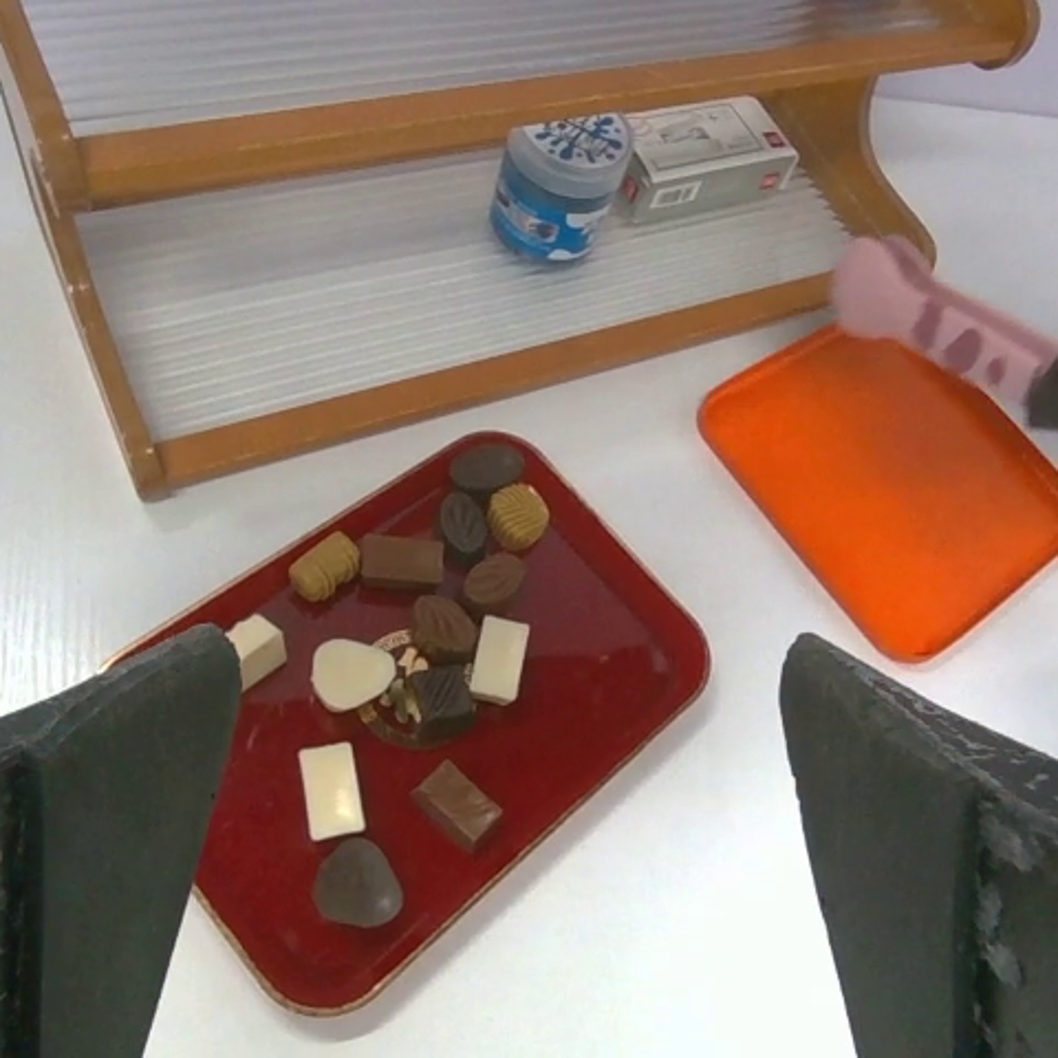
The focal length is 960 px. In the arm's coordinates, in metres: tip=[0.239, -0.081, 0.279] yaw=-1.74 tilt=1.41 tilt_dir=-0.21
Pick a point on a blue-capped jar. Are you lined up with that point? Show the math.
Blue-capped jar: at (569, 155)
Going straight down, the gripper lands at: (365, 892)
Gap right in the picture ≈ 0.060 m
Gap up in the picture ≈ 0.346 m
Picture right, in the arm's axes = (cos(yaw), sin(yaw)) = (cos(-1.74), sin(-1.74)) = (-0.168, -0.986)
Picture up, in the arm's axes = (-sin(yaw), cos(yaw)) = (0.986, -0.168)
Move = gap right × picture right + gap up × picture up = 0.060 × (-0.168, -0.986) + 0.346 × (0.986, -0.168) = (0.331, -0.117) m
New position = tip + move = (0.239, -0.081) + (0.331, -0.117) = (0.570, -0.198) m
Distance to move = √(0.331² + (-0.117)²) = 0.351 m
Lined up (within 0.02 m)? 0.351 ≥ 0.02, so no
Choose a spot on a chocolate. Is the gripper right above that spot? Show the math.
Chocolate: at (452, 799)
Going straight down, the gripper lands at: (365, 892)
Gap right in the picture ≈ 0.032 m
Gap up in the picture ≈ 0.039 m
Picture right, in the arm's axes = (cos(yaw), sin(yaw)) = (cos(-1.74), sin(-1.74)) = (-0.168, -0.986)
Picture up, in the arm's axes = (-sin(yaw), cos(yaw)) = (0.986, -0.168)
Move = gap right × picture right + gap up × picture up = 0.032 × (-0.168, -0.986) + 0.039 × (0.986, -0.168) = (0.033, -0.038) m
New position = tip + move = (0.239, -0.081) + (0.033, -0.038) = (0.272, -0.119) m
Distance to move = √(0.033² + (-0.038)²) = 0.050 m
Lined up (within 0.02 m)? 0.050 ≥ 0.02, so no
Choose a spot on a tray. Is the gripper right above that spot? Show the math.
Tray: at (613, 673)
Going straight down, the gripper lands at: (365, 892)
Gap right in the picture ≈ 0.106 m
Gap up in the picture ≈ 0.105 m
Picture right, in the arm's axes = (cos(yaw), sin(yaw)) = (cos(-1.74), sin(-1.74)) = (-0.168, -0.986)
Picture up, in the arm's axes = (-sin(yaw), cos(yaw)) = (0.986, -0.168)
Move = gap right × picture right + gap up × picture up = 0.106 × (-0.168, -0.986) + 0.105 × (0.986, -0.168) = (0.086, -0.122) m
New position = tip + move = (0.239, -0.081) + (0.086, -0.122) = (0.325, -0.203) m
Distance to move = √(0.086² + (-0.122)²) = 0.149 m
Lined up (within 0.02 m)? 0.149 ≥ 0.02, so no
